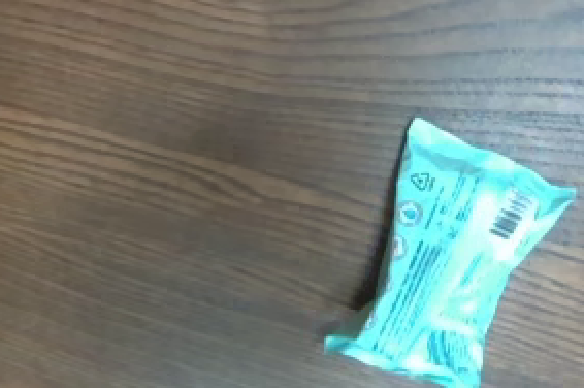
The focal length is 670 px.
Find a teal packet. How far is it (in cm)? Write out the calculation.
Position in the image: (477, 207)
Endpoints: (397, 372), (495, 154)
Size in the image = sqrt((495 - 397)**2 + (372 - 154)**2) = 239 px
Real size ~ 12.1 cm
Distance = focal length * real size / size in the image = 670 * 12.1 / 239 = 33.9 cm
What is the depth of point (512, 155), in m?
0.34
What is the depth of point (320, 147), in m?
0.36
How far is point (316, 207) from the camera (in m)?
0.36
